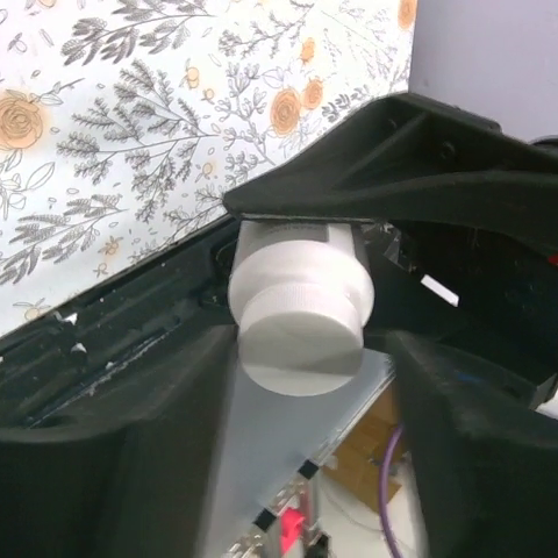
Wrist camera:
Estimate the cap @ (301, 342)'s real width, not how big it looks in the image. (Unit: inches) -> It measures about 1.5 inches.
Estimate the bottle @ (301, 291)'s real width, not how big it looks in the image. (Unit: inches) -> It measures about 1.9 inches.
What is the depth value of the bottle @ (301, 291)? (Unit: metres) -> The bottle @ (301, 291) sits about 0.133 metres away.
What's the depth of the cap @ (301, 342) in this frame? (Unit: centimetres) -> Somewhere near 13.7 centimetres.
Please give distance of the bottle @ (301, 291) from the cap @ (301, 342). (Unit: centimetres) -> Roughly 1.6 centimetres.
